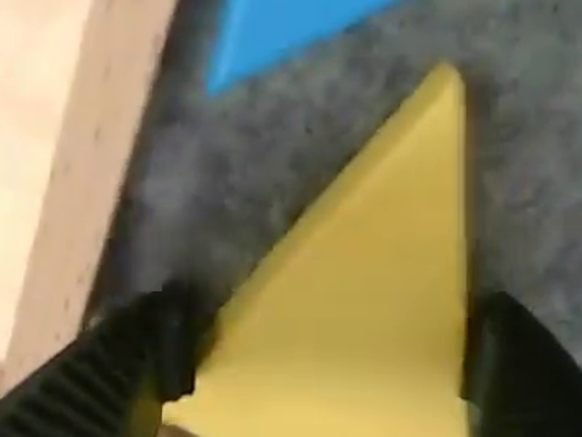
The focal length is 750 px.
**Question:** Depth of the yellow triangle at pixel column 374, row 353 from the viewer? Use a full sentence.
**Answer:** In this image, the depth of the yellow triangle at pixel column 374, row 353 is roughly 11.3 centimetres.

**Question:** Tell me whether point column 500, row 222 is closer to the camera than point column 73, row 9. (yes/no)
**Answer:** no

**Question:** Distance of point column 2, row 158 from the lens? Use a full sentence.
**Answer:** Point column 2, row 158 sits 10.1 centimetres from the camera.

**Question:** Depth difference? point column 262, row 358 vs. point column 91, row 139. Use a full sentence.
**Answer:** Behind point column 91, row 139, at a greater camera distance, sits point column 262, row 358, by 2.1 centimetres.

**Question:** Could you estimate how far point column 240, row 408 is from the camera? Use a full sentence.
**Answer:** In camera coordinates, point column 240, row 408 has a depth of 11.9 centimetres.

